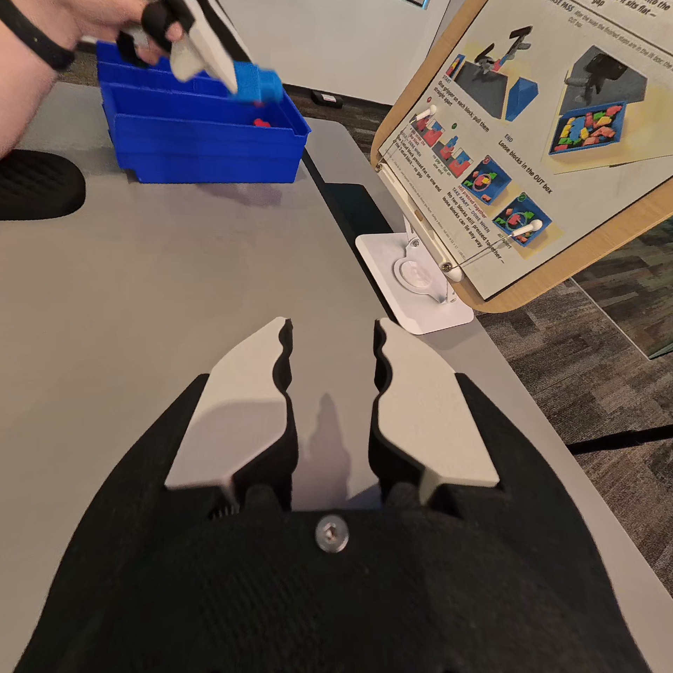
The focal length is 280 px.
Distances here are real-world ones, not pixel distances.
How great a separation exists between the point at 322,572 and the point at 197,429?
0.047 m

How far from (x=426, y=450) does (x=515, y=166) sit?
13.66 inches

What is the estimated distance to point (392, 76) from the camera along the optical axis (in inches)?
108.51

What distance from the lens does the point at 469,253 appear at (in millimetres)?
323

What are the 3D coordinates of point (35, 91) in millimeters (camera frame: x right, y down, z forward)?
(-340, -276, 319)

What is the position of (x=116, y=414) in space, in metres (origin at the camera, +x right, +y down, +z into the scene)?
(-0.219, 0.077, 0.281)

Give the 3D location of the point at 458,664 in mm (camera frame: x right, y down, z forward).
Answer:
(16, 43, 37)

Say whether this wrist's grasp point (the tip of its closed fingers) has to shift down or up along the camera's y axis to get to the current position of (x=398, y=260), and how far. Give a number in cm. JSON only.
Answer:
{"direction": "up", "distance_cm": 13.2}

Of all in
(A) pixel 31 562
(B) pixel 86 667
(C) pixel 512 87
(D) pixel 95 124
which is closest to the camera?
(B) pixel 86 667

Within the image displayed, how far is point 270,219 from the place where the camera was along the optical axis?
49.2cm

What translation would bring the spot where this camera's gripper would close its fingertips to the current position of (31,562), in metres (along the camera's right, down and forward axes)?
(-0.232, 0.180, 0.071)

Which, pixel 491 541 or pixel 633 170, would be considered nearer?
pixel 491 541

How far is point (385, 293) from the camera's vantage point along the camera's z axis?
471 mm

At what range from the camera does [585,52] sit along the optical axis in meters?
0.255

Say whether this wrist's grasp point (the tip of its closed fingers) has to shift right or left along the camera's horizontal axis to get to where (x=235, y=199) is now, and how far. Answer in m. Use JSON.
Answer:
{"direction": "left", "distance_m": 0.175}

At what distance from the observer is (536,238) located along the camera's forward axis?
0.281 metres

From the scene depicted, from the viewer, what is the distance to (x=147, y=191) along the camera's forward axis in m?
0.443

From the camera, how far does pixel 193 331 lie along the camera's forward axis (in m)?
0.347

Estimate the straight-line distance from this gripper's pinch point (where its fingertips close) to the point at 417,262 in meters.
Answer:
0.431

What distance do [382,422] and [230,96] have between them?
1.358 ft

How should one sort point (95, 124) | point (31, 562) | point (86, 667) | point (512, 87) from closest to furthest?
1. point (86, 667)
2. point (31, 562)
3. point (512, 87)
4. point (95, 124)

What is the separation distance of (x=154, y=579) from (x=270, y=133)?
55.3cm

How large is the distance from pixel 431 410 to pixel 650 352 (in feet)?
9.625

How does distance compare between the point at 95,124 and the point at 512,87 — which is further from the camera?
the point at 95,124

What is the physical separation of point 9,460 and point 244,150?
1.593 feet

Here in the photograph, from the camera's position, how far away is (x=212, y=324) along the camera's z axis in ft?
1.180

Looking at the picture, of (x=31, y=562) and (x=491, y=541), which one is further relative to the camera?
(x=31, y=562)
